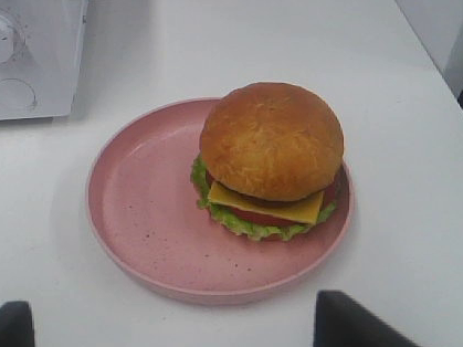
> If the robot picked up the burger located at 266,168, would it need to carry it left or right to reach the round pink speckled plate located at 165,242?
A) right
B) left
B
> Picture-wise, does getting the round pink speckled plate located at 165,242 to the burger located at 266,168 require moving it down or up?
A) up
B) down
A
> Is the burger located at 266,168 less than 3 inches wide from edge to edge?
A) Yes
B) No
B
